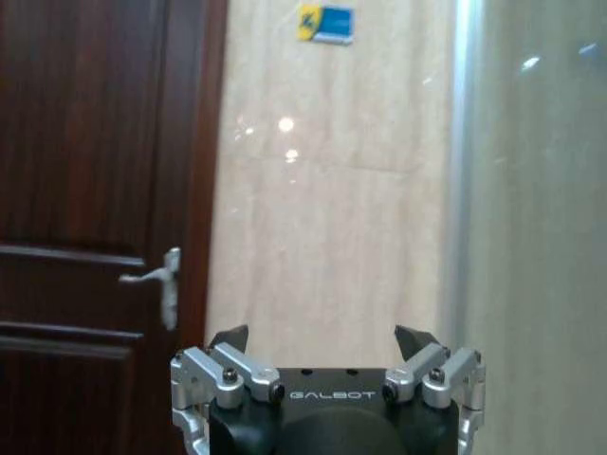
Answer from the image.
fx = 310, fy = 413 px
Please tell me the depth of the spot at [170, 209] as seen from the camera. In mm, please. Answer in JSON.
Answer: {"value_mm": 753}
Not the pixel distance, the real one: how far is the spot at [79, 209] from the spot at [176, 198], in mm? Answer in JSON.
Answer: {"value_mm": 242}
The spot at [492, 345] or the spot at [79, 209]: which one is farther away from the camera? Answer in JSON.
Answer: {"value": "spot at [79, 209]"}
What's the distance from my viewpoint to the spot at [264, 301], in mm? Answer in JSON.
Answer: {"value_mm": 658}
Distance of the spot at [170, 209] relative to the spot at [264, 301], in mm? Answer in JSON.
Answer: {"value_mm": 299}
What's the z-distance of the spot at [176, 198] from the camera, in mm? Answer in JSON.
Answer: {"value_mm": 754}
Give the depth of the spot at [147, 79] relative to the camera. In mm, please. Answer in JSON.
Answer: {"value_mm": 768}
